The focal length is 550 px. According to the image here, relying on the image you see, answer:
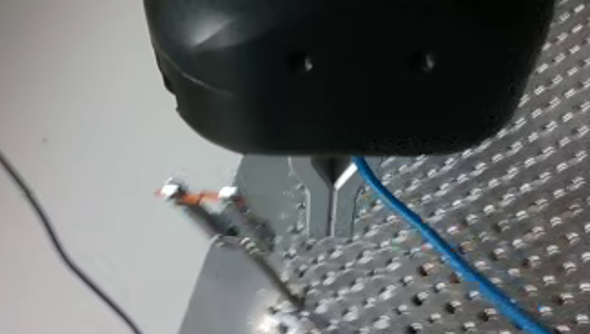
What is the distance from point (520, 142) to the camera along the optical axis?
385 mm

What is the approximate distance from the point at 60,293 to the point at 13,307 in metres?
0.110

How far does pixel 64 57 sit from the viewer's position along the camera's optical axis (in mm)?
1437

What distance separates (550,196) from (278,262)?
7.28 inches

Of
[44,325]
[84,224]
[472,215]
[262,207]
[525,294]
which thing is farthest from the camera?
[84,224]

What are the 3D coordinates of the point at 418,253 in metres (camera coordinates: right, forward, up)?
(0.081, 0.362, -0.057)

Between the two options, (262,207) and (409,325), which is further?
(262,207)

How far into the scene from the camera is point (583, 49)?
1.344 ft

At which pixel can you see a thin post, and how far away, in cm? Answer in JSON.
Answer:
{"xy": [262, 264], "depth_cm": 30.4}

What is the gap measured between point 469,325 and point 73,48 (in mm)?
1364

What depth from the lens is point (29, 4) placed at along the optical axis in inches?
61.99

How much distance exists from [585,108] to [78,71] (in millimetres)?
1269

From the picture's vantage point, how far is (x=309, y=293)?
1.199ft

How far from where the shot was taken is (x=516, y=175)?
373 mm

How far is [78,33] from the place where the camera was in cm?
146.7

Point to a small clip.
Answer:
[198, 196]

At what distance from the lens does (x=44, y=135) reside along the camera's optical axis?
1321 mm

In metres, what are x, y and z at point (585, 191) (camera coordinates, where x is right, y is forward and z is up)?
(0.187, 0.358, -0.016)

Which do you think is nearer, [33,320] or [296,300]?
[296,300]
